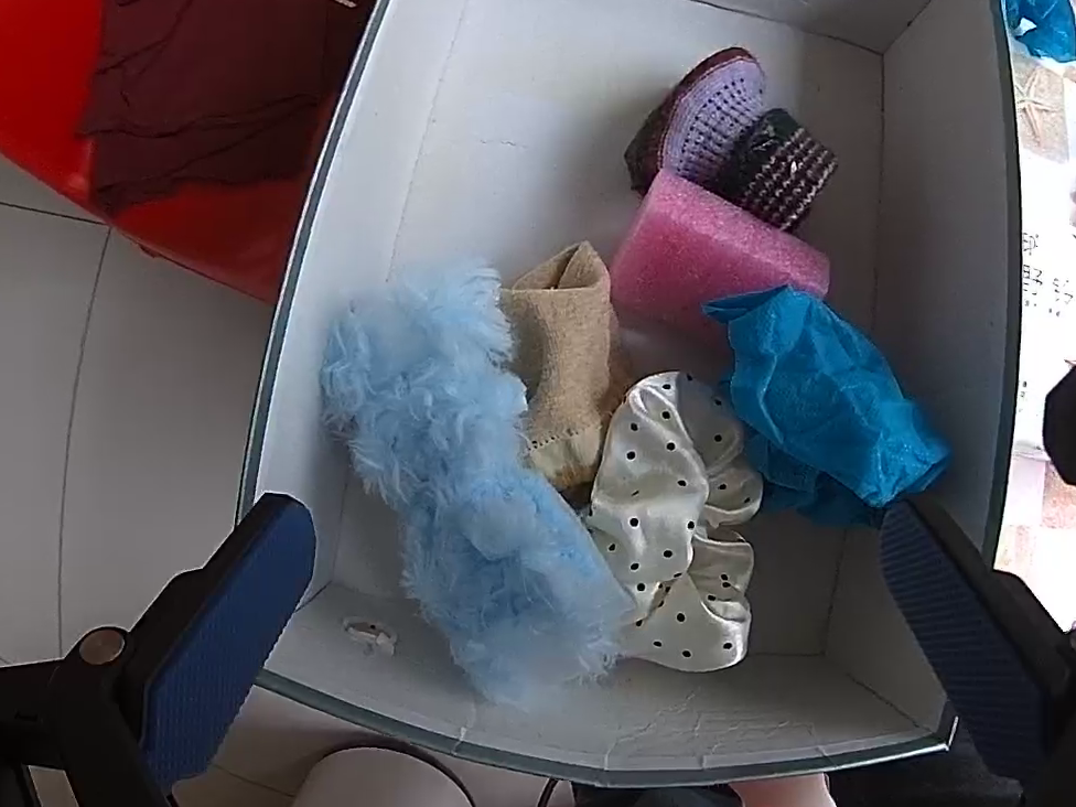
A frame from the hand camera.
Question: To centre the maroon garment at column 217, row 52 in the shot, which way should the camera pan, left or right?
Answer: left

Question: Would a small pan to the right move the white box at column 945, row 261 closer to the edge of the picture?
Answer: no

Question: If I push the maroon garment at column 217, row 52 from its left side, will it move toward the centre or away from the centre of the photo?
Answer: toward the centre

